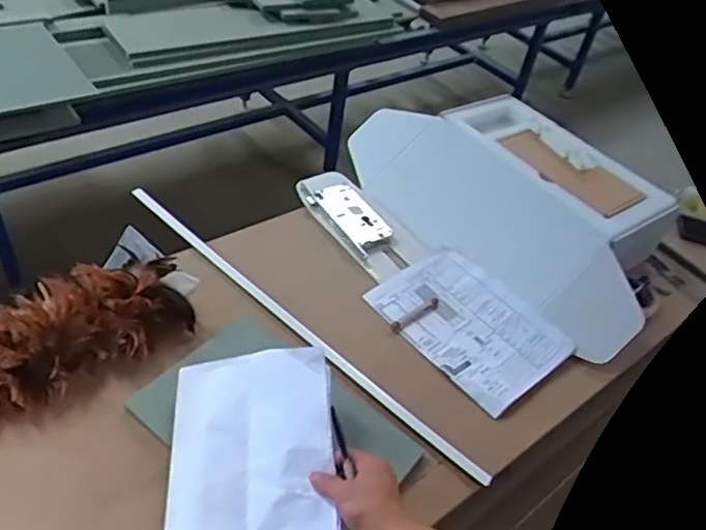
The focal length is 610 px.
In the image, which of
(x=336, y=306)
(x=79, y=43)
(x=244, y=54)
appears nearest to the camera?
(x=336, y=306)

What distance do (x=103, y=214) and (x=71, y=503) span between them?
1.333 m

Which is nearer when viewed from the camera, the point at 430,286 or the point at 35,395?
the point at 35,395

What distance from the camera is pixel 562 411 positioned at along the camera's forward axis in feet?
3.052

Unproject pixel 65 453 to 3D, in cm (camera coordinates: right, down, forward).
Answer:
(-36.4, 24.0, 77.5)

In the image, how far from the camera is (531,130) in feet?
4.050

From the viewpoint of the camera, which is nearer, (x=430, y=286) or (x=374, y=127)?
(x=430, y=286)

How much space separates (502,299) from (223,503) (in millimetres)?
574

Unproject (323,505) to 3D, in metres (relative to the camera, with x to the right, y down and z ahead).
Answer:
(-0.033, 0.272, 0.690)

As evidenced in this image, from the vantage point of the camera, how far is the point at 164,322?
2.978 ft

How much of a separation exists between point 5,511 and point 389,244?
716 mm

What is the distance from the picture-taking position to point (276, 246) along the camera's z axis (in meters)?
1.099

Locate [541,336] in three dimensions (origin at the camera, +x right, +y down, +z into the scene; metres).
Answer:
(0.314, 0.119, 1.014)

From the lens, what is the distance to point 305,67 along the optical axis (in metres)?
2.231

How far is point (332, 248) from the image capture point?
1.113m

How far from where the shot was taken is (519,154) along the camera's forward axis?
3.872ft

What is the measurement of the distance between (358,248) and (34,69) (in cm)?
108.3

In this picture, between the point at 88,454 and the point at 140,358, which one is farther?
the point at 140,358

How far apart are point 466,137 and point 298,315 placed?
1.669ft

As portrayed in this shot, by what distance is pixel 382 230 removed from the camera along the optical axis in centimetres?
115.0

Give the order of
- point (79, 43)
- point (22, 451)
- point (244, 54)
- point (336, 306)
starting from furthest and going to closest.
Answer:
1. point (244, 54)
2. point (79, 43)
3. point (336, 306)
4. point (22, 451)

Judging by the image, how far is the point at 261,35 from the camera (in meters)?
2.018

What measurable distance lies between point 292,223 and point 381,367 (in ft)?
1.131
